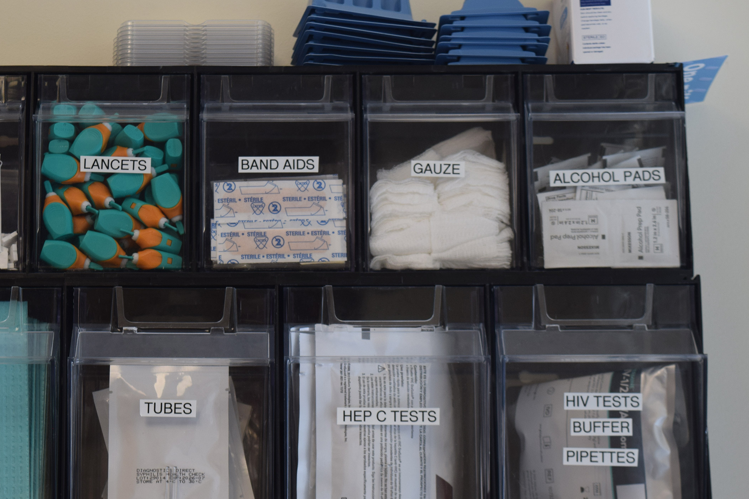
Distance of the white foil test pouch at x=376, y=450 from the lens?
Approximately 65.4 centimetres.
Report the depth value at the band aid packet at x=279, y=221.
67.4 centimetres.
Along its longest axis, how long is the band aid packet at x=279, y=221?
9.7 centimetres.
